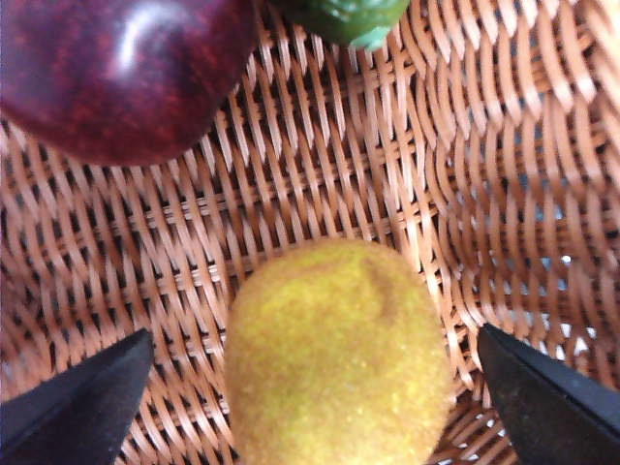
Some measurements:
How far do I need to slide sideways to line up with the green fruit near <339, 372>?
right by 4mm
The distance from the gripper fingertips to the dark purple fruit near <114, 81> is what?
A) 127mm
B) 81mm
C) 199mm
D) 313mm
B
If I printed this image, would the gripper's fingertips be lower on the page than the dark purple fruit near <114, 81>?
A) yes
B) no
A
